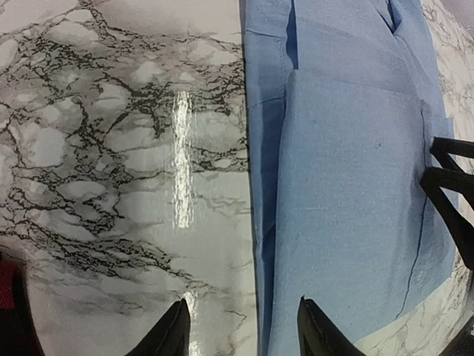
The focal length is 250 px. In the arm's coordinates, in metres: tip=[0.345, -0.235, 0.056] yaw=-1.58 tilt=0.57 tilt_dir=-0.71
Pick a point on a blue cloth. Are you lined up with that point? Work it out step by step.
Blue cloth: at (344, 99)
Spot straight below the gripper: (212, 275)
Gap right in the image ≈ 0.075 m
Gap up in the image ≈ 0.103 m
Image right, in the arm's axes = (cos(yaw), sin(yaw)) = (cos(-1.58), sin(-1.58)) = (-0.009, -1.000)
Image up, in the arm's axes = (-sin(yaw), cos(yaw)) = (1.000, -0.009)
Move = gap right · image right + gap up · image up = 0.075 · (-0.009, -1.000) + 0.103 · (1.000, -0.009) = (0.102, -0.076) m
Goal = tip + move = (0.345, -0.235) + (0.102, -0.076) = (0.447, -0.311) m
Distance to move = √(0.102² + (-0.076)²) = 0.127 m
Lined up (within 0.02 m)? 0.127 ≥ 0.02, so no
